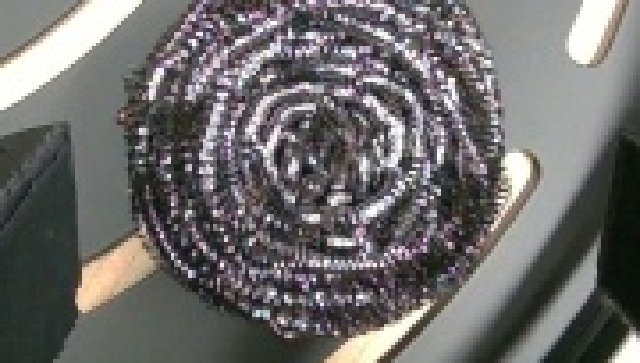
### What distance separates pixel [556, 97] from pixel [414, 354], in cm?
Approximately 5.7 centimeters.

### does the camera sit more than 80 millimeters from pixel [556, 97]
Yep.

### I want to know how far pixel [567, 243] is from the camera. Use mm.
Approximately 153 millimeters.

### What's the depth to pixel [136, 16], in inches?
Approximately 5.7 inches.

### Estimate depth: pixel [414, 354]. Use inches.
Approximately 5.9 inches.

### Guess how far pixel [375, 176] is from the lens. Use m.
Approximately 0.107 meters.

